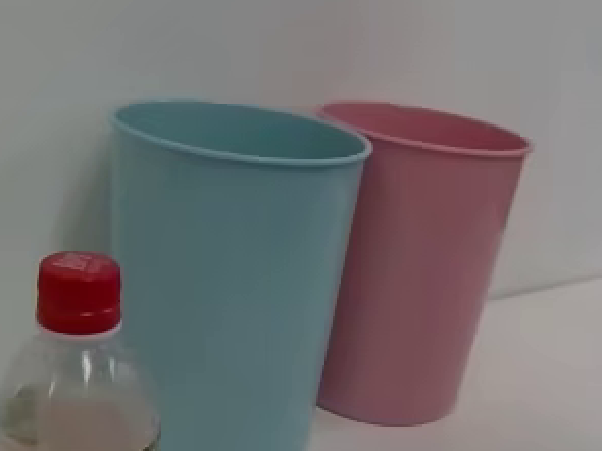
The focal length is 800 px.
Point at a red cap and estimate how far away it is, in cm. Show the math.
Location: (86, 294)
Edges: (37, 292), (119, 292)
Span in pixels = 119 - 37 = 82 px
Actual span ≈ 2.9 cm
Distance = focal length · actual span / span in pixels = 800 · 2.9 / 82 = 28.3 cm
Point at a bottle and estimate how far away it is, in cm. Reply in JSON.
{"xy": [72, 439], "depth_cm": 30.0}
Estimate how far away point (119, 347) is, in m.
0.316
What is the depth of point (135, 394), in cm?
31.6
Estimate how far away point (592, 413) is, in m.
0.692
